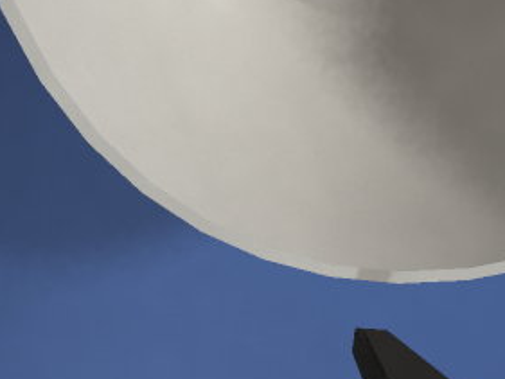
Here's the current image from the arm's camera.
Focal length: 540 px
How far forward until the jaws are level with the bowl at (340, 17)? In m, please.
0.065 m.

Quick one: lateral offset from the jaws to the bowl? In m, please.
Right 0.051 m.

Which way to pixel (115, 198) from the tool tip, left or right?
Left.

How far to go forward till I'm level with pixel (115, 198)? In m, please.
0.069 m.

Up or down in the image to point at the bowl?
Up.

